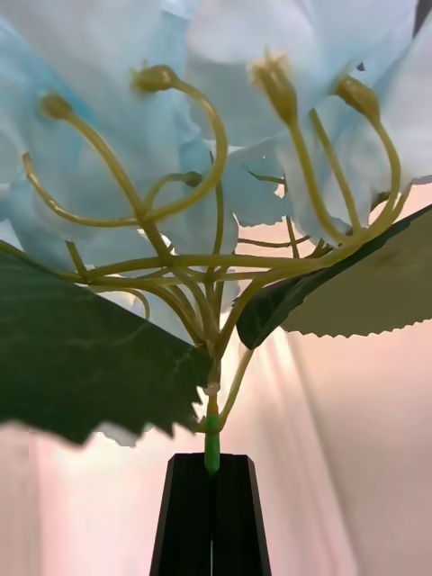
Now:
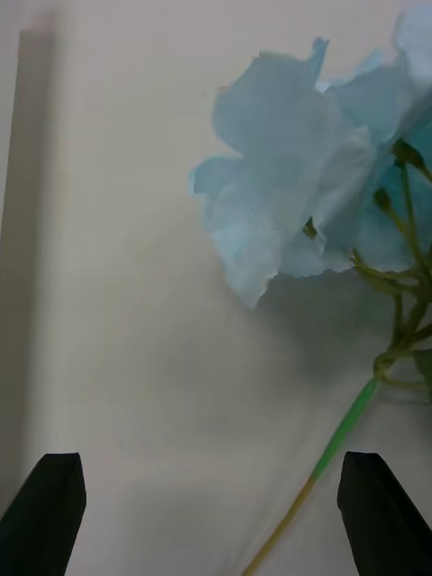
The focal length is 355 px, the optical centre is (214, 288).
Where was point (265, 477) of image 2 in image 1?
out of view
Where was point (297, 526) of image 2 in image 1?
out of view
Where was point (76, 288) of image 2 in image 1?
[336, 432]
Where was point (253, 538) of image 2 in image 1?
out of view
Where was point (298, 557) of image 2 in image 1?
out of view
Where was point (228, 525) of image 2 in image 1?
out of view
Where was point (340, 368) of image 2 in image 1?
out of view
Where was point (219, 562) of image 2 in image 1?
out of view
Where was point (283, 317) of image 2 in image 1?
out of view
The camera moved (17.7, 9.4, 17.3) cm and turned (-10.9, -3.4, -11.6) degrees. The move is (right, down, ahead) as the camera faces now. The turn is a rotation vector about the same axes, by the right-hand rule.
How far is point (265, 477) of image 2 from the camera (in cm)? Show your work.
Same point in image 1: out of view, so can't triangulate
Depth by eye ≈ 14.7 cm
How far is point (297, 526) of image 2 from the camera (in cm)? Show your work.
Same point in image 1: out of view, so can't triangulate
Depth by eye ≈ 14.3 cm
